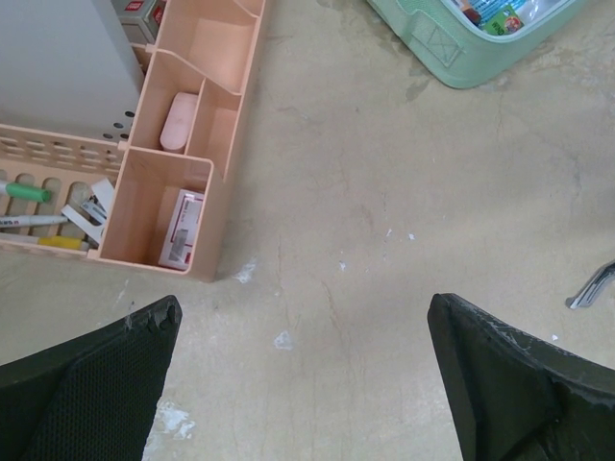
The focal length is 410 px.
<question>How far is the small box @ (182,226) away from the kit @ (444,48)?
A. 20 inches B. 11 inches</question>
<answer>B.</answer>
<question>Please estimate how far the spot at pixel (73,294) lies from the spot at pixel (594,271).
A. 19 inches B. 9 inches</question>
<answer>A.</answer>
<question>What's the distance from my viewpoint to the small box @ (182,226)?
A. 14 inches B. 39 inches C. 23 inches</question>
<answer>A.</answer>
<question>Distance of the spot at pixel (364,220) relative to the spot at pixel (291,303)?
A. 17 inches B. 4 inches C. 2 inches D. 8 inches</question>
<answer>B.</answer>
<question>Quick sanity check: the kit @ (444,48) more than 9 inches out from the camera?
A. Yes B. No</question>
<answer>A.</answer>
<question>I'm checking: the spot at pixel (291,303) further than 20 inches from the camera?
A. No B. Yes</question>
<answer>A.</answer>
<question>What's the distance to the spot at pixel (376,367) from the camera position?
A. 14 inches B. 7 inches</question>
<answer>A.</answer>
